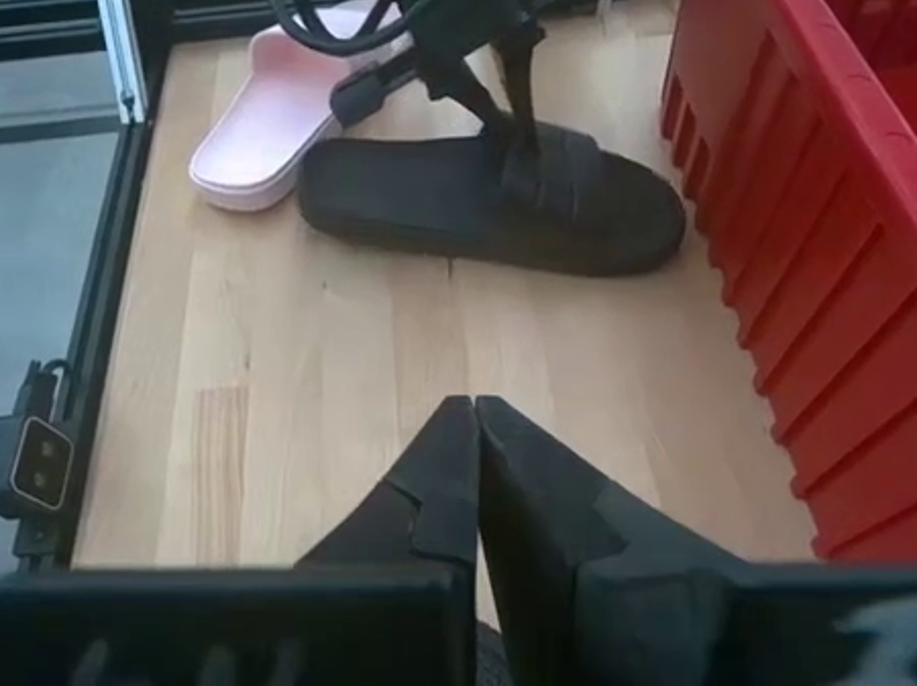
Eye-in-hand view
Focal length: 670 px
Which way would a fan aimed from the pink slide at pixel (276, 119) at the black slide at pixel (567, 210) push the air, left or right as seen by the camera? right
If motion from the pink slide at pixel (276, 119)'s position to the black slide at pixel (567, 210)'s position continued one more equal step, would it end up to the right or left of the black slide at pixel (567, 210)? right
